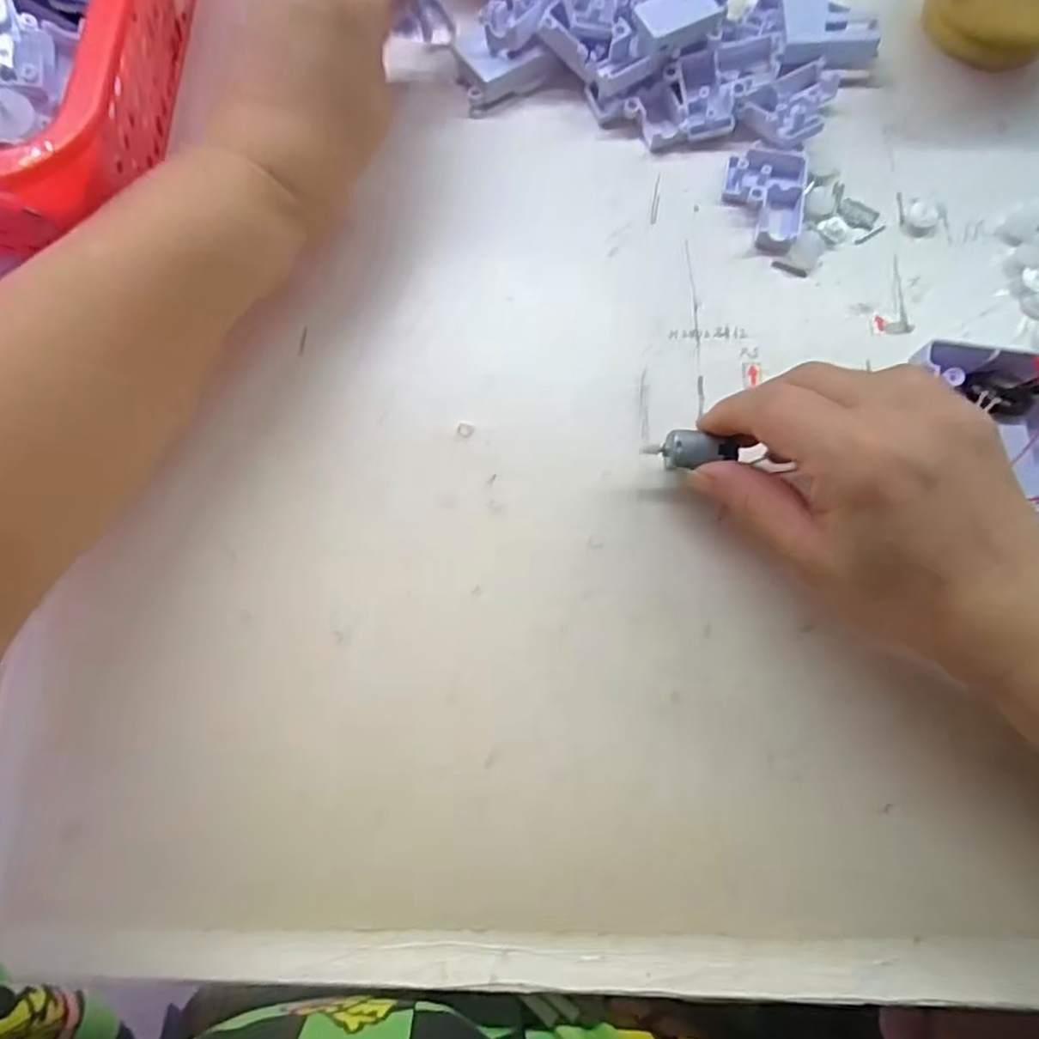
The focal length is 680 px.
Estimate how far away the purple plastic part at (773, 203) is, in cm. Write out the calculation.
Endpoints: (765, 146), (765, 251)
True size ≈ 4.9 cm
Size in pixels = 251 − 146 = 105 px
Depth = focal length × true size ÷ size in pixels = 680 × 4.9 ÷ 105 = 31.7 cm
